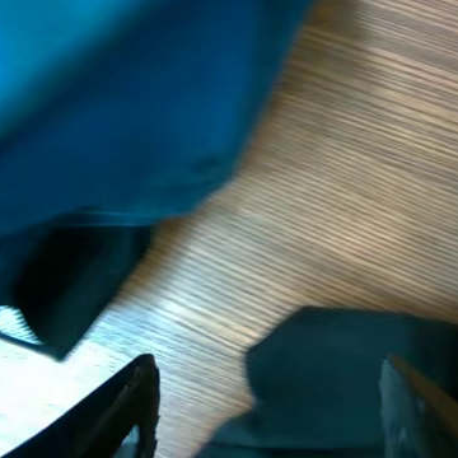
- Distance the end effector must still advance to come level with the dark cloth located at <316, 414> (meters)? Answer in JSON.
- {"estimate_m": 0.057}
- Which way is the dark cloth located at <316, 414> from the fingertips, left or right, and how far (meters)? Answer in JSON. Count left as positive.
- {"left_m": -0.020}
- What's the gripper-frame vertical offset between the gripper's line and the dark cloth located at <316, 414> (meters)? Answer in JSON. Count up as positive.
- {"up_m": -0.081}
